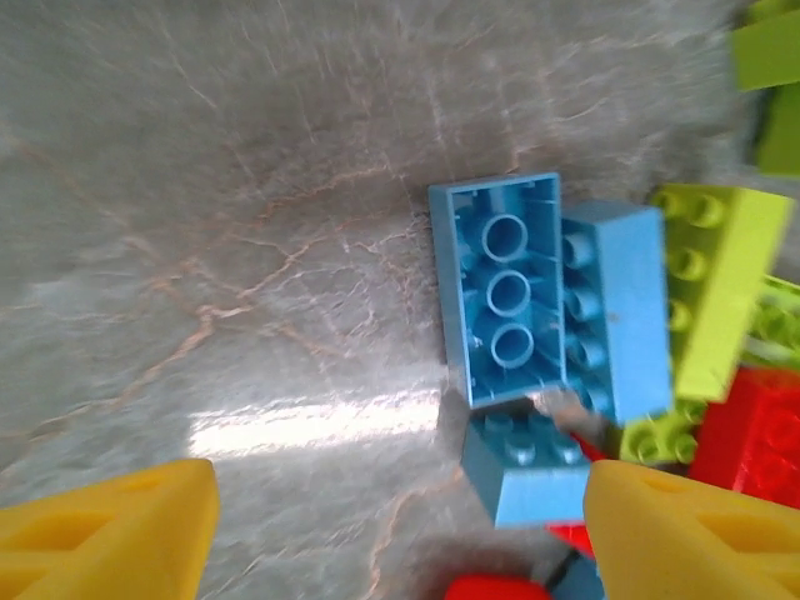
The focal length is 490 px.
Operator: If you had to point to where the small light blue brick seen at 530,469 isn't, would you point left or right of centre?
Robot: left
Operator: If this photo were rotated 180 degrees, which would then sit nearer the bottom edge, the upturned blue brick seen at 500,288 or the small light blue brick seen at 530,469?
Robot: the upturned blue brick
